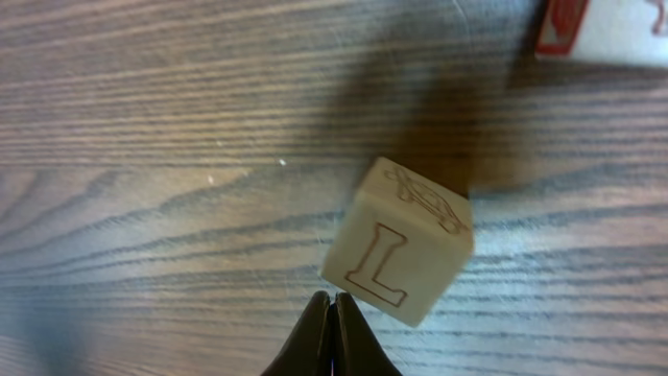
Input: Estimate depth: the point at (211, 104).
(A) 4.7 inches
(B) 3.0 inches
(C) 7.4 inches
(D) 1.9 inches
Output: A
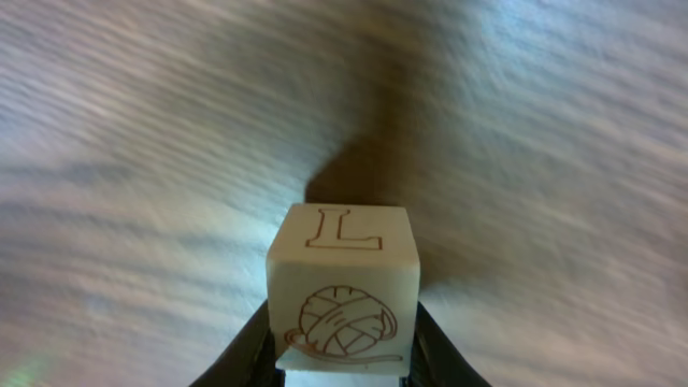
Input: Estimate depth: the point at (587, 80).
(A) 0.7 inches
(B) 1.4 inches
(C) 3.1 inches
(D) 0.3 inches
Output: C
